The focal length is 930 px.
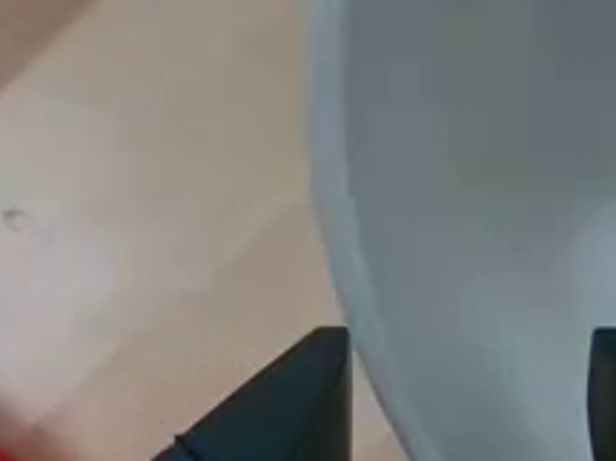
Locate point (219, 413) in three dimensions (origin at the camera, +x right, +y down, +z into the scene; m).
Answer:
(-0.008, 0.016, 0.084)

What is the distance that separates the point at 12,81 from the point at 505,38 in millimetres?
75

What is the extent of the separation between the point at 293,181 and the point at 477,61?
37 mm

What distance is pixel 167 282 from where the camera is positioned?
0.16 m

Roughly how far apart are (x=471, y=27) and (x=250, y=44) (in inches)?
1.36

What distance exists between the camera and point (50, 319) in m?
0.16

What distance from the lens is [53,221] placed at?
6.04 inches

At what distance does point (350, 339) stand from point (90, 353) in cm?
7.3

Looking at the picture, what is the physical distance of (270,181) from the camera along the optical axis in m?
0.15

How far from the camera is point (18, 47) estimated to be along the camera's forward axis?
0.14 meters

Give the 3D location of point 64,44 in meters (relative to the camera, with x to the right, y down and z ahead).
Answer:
(-0.036, -0.028, 0.143)

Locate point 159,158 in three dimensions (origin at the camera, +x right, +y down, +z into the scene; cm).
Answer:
(-2.3, -1.1, 15.0)

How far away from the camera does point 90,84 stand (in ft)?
0.48

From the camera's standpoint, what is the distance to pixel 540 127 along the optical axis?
0.14 m

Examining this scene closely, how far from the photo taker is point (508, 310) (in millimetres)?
142

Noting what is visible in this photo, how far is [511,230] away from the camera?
0.14 metres

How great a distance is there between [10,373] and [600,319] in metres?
0.10
